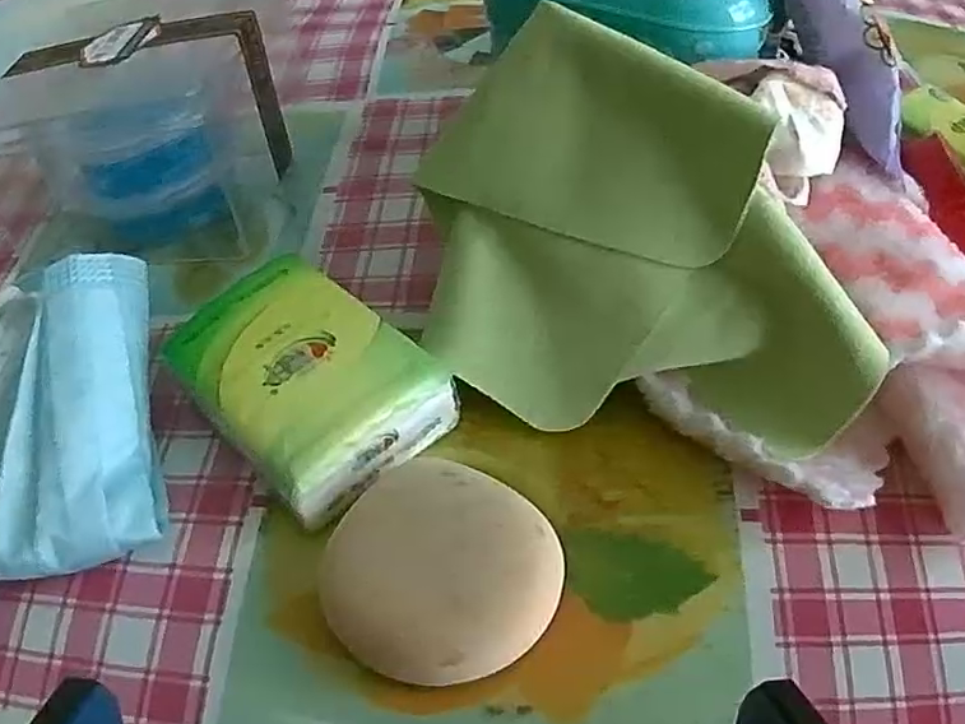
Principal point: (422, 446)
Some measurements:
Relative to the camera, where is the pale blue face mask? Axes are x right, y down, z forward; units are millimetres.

(-93, 1, 171)

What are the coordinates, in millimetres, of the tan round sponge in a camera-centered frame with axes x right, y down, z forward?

(4, 20, 157)

